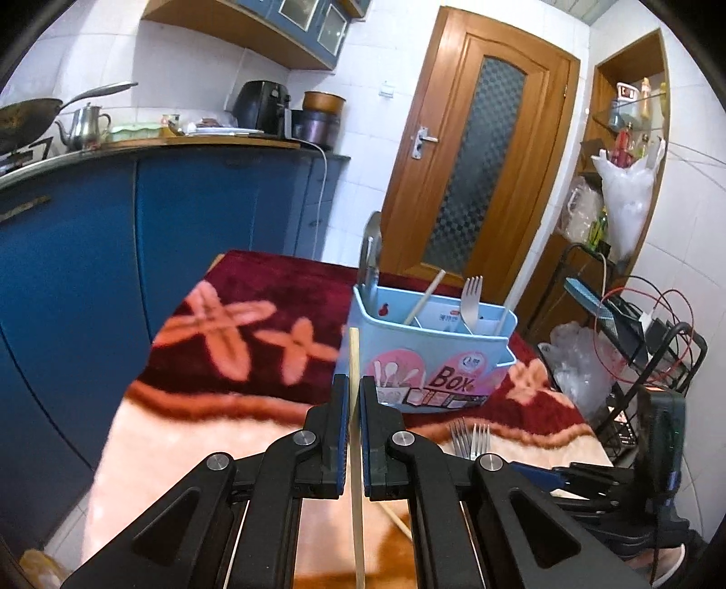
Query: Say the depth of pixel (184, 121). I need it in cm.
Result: Approx. 78.2 cm.
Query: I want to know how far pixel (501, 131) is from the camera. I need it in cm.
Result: Approx. 109.3 cm.
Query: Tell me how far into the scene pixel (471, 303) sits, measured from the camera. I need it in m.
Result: Approx. 0.284 m.
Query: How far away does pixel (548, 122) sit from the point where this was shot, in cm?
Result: Approx. 97.8 cm.
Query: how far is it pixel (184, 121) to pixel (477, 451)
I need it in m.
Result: Approx. 1.340 m.
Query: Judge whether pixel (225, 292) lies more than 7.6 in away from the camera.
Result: Yes.
